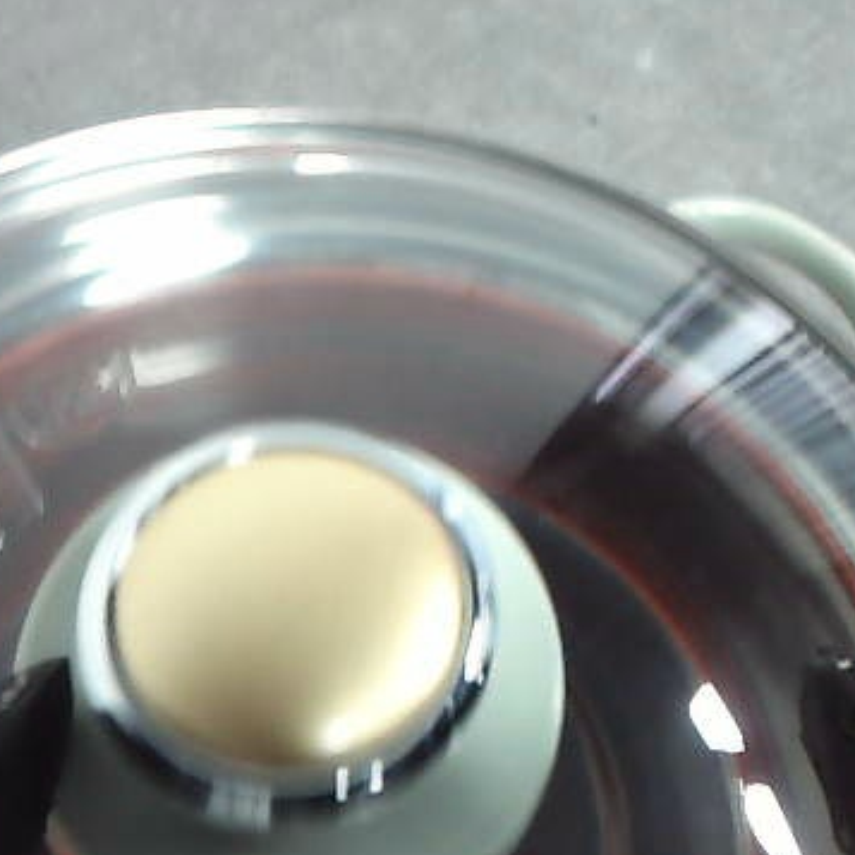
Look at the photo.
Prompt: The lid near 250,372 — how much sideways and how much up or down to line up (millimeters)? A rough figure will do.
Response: left by 40 and up by 12

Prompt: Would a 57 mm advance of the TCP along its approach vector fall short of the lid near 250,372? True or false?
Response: true

